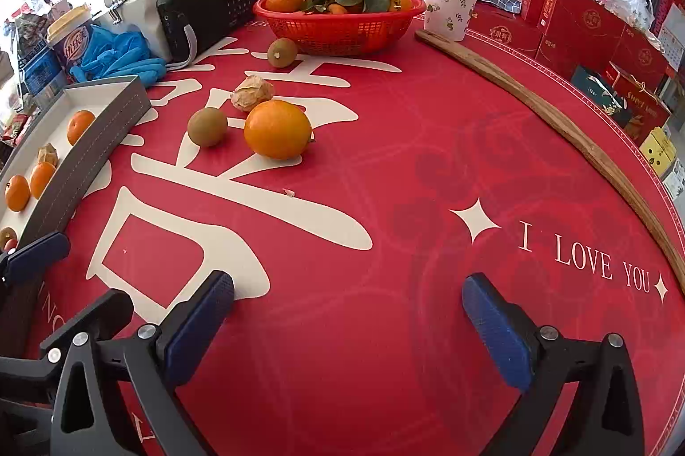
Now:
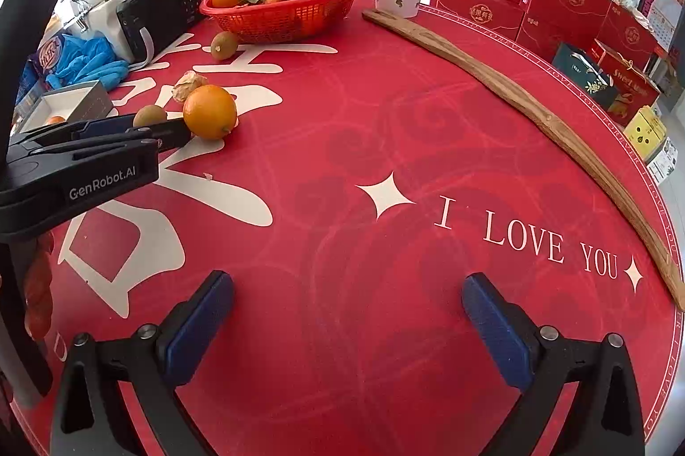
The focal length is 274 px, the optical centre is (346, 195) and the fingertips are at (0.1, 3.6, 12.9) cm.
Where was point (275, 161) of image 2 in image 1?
[365, 181]
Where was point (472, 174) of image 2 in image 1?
[541, 201]
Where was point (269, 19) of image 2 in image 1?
[333, 31]
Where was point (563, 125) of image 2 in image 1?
[603, 155]
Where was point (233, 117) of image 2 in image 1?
[309, 130]
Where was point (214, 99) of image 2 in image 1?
[290, 109]
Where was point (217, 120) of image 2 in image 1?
[296, 133]
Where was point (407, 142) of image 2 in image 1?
[486, 168]
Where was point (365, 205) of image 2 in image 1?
[460, 229]
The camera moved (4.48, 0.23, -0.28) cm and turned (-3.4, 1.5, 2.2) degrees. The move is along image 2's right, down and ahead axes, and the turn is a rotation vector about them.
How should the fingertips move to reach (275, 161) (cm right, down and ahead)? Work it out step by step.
Match in image 1: (365, 181)
Lens distortion: small
With the camera's turn undone = (365, 181) rotated by (3.4, -1.5, -2.2) degrees = (357, 164)
Shift in x = 357 - 275 = 82 px
Pixels from centre = 357 - 346 = 11 px
Depth = (focal length × move right - pixels from centre × move ahead) / shift = (274 × 4.48 - 11 × (-0.28)) / 82 = (1227.52 - (-3.08)) / 82 = 1230.6 / 82 = 15.0 cm
Right of the camera = (x - centre x) × depth / focal length = (275 - 346) × 15.0 / 274 = -3.9 cm
Down from the camera = (y - centre y) × depth / focal length = (161 - 195) × 15.0 / 274 = -1.9 cm
Offset = (right, down, depth) - fingertips = (-3.9, -1.9, 15.0) - (0.1, 3.6, 12.9) = (-4.0, -5.5, 2.1) cm
Between the fingers? no
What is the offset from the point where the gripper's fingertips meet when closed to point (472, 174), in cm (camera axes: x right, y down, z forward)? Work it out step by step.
Match in image 1: (541, 201)
Lens distortion: too large to triangulate
Estimated depth ≈ 14.3 cm
Right of the camera ≈ 7.1 cm
Down from the camera ≈ -1.1 cm
Offset = (right, down, depth) - fingertips = (7.1, -1.1, 14.3) - (0.1, 3.6, 12.9) = (7.0, -4.7, 1.4) cm
Between the fingers? no
